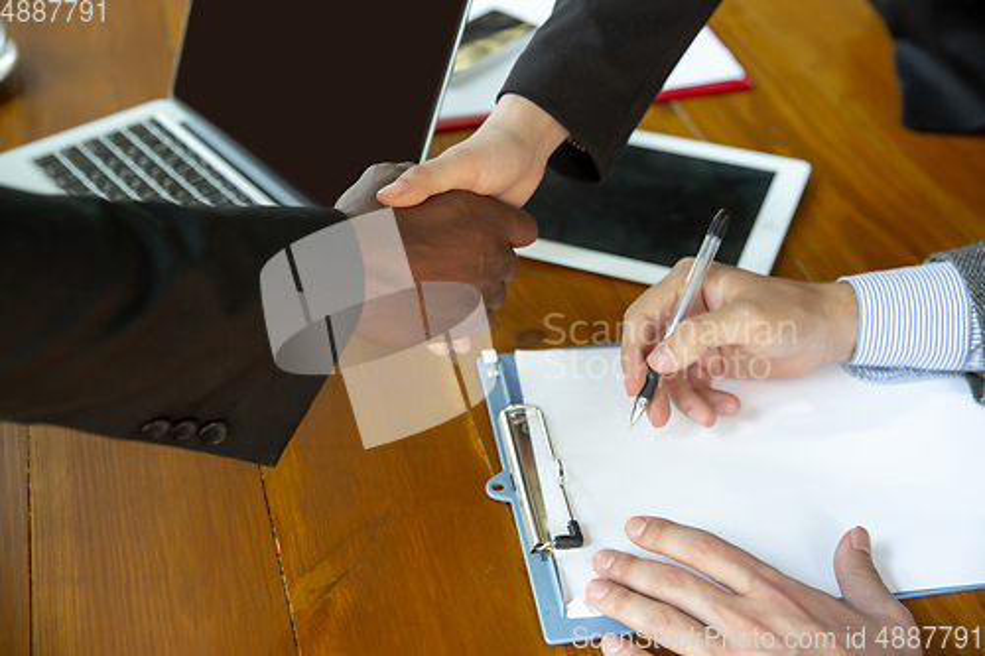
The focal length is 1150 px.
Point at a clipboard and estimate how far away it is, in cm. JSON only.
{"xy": [523, 515], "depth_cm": 75.8}
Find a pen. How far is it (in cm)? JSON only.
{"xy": [684, 302], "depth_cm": 81.9}
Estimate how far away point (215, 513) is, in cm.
76.4
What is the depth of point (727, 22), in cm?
121.8
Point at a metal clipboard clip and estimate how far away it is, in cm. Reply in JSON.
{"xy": [532, 481], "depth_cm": 77.3}
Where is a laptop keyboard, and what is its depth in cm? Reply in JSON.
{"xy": [140, 170], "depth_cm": 97.5}
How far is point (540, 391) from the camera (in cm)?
83.7
